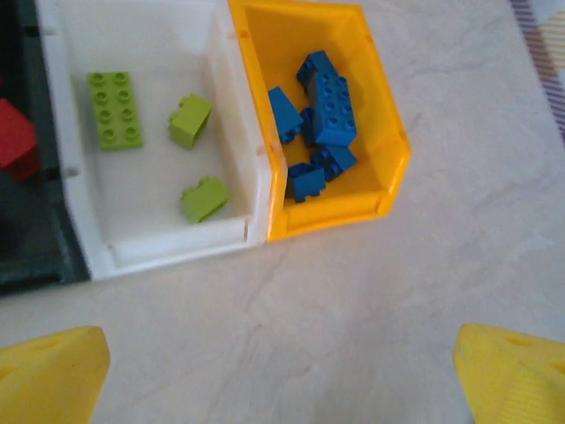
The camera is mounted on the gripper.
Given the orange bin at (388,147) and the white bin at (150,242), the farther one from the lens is the orange bin.
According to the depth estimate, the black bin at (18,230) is 24.0 centimeters from the camera.
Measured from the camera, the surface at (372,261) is 33.0 centimeters away.
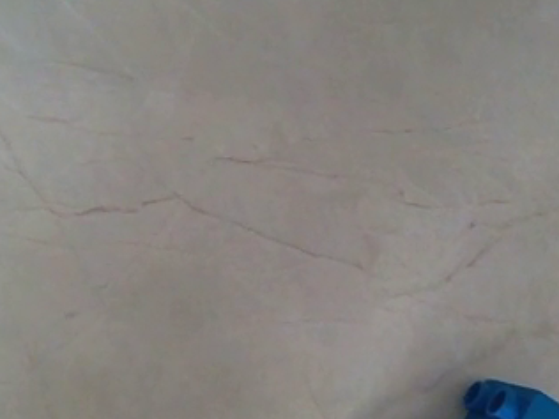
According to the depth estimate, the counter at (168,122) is 20.7 centimeters from the camera.
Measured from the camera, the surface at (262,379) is 20.2 centimeters away.
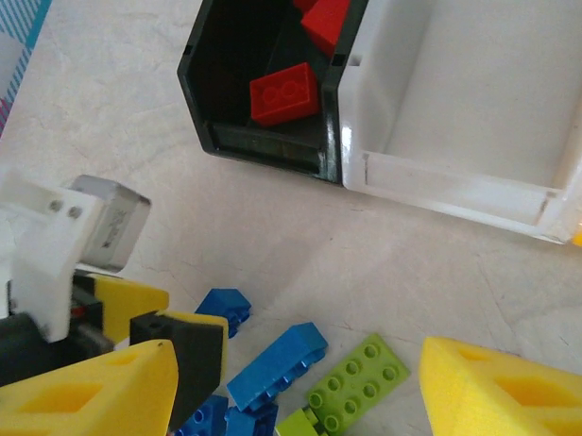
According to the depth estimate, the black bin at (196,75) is 25.3 centimeters from the camera.
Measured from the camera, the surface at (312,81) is 26.9 centimeters away.
